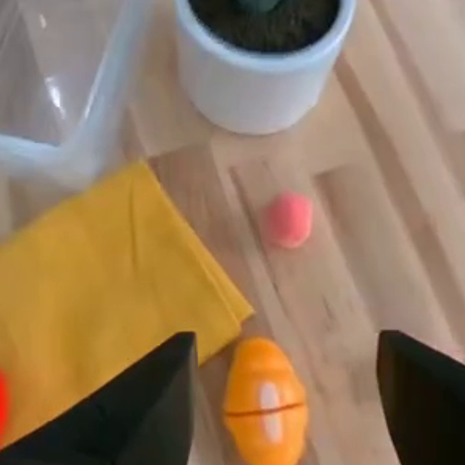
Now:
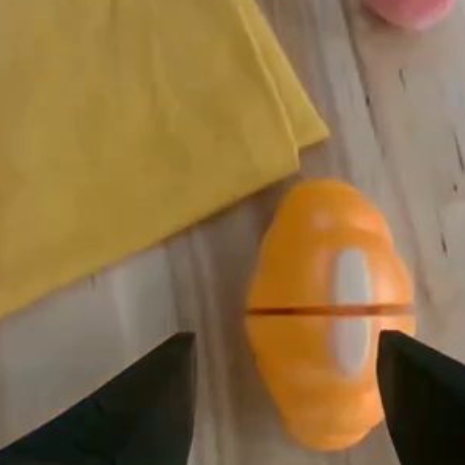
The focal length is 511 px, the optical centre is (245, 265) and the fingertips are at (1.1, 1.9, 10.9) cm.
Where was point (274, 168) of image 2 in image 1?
[227, 338]
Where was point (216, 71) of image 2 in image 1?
[190, 289]
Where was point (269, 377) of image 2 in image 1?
[240, 447]
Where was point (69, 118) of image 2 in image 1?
[120, 326]
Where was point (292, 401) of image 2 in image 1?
[252, 457]
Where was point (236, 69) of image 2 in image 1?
[200, 287]
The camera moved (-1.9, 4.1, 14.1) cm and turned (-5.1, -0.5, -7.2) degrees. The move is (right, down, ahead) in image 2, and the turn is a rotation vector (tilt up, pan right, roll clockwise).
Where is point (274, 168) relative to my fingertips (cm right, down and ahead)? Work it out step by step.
Match in image 1: (227, 338)
Lens distortion: small
Corrected for the turn = (227, 338) rotated by (5.1, 0.5, 7.2) degrees = (226, 290)
Shift in y = 290 - 168 = 122 px
Pixels from centre = 290 - 265 = 25 px
Depth = (focal length * move down - pixels from centre * move ahead) / shift = (511 * 4.1 - 25 * 14.1) / 122 = (2095.1 - 352.5) / 122 = 1742.6 / 122 = 14.3 cm
Right of the camera = (x - centre x) * depth / focal length = (274 - 245) * 14.3 / 511 = 0.8 cm
Down from the camera = (y - centre y) * depth / focal length = (168 - 265) * 14.3 / 511 = -2.7 cm
From the fingertips = (right, down, depth) - fingertips = (0.8, -2.7, 14.3) - (1.1, 1.9, 10.9) = (-0.3, -4.6, 3.4) cm
Between the fingers? no
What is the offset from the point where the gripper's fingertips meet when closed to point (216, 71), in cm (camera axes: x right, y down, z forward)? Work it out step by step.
Match in image 1: (190, 289)
Lens distortion: small
Corrected for the turn = (190, 289) rotated by (5.1, 0.5, 7.2) degrees = (195, 237)
Shift in y = 237 - 71 = 166 px
Pixels from centre = 237 - 265 = -28 px
Depth = (focal length * move down - pixels from centre * move ahead) / shift = (511 * 4.1 - (-28) * 14.1) / 166 = (2095.1 - (-394.8)) / 166 = 2489.9 / 166 = 15.0 cm
Right of the camera = (x - centre x) * depth / focal length = (216 - 245) * 15.0 / 511 = -0.9 cm
Down from the camera = (y - centre y) * depth / focal length = (71 - 265) * 15.0 / 511 = -5.7 cm
From the fingertips = (right, down, depth) - fingertips = (-0.9, -5.7, 15.0) - (1.1, 1.9, 10.9) = (-2.0, -7.6, 4.1) cm
Between the fingers? no
